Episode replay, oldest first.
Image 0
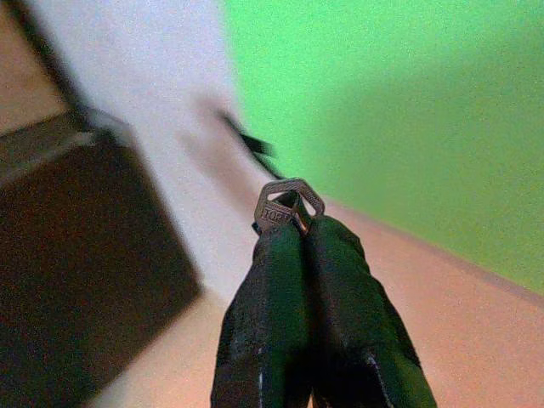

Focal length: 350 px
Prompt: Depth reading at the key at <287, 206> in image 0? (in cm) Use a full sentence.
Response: The key at <287, 206> in image 0 is at a depth of 10.3 centimetres.

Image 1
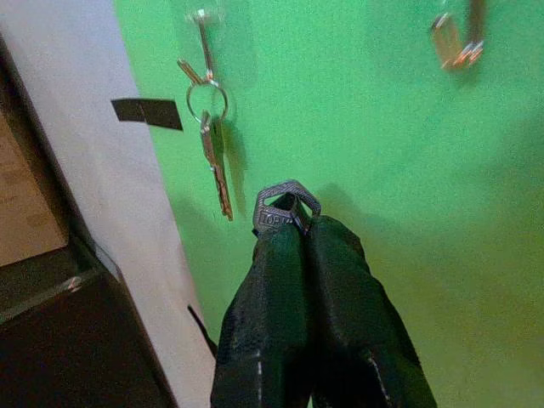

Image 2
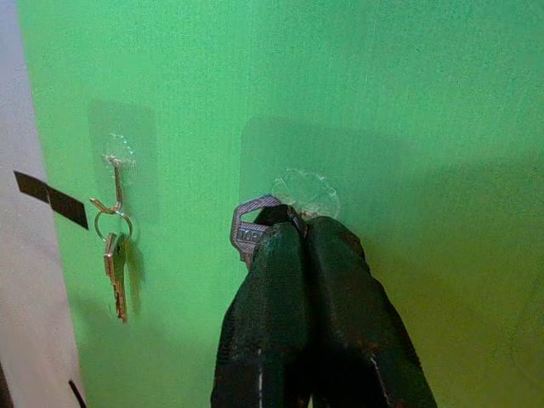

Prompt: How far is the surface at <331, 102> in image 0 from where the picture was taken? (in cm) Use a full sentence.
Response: The camera sees the surface at <331, 102> in image 0 at a depth of 24.2 centimetres.

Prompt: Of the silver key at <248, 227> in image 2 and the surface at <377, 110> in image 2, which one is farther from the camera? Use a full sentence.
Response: Checking the surface at <377, 110> in image 2 against the silver key at <248, 227> in image 2, the farther from the camera turns out to be the silver key at <248, 227> in image 2.

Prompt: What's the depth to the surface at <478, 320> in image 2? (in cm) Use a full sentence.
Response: From the lens, the surface at <478, 320> in image 2 is about 8.6 centimetres away.

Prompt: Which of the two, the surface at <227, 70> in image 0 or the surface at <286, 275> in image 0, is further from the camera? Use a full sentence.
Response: Between the surface at <227, 70> in image 0 and the surface at <286, 275> in image 0, the more distant from the lens is the surface at <227, 70> in image 0.

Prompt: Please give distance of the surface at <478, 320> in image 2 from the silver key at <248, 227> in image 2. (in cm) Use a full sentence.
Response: The segment joining the surface at <478, 320> in image 2 and the silver key at <248, 227> in image 2 has a length of 6.9 centimetres.

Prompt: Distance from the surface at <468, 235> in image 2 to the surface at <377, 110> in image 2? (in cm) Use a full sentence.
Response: Taking depth into account, the surface at <377, 110> in image 2 and the surface at <468, 235> in image 2 are 3.8 centimetres apart.

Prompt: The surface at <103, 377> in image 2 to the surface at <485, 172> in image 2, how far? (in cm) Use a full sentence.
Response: The distance separating the surface at <103, 377> in image 2 and the surface at <485, 172> in image 2 is roughly 27.9 centimetres.

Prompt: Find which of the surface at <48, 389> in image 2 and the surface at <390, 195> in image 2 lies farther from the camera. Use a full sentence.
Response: Between the surface at <48, 389> in image 2 and the surface at <390, 195> in image 2, the greater distance from the camera belongs to the surface at <48, 389> in image 2.

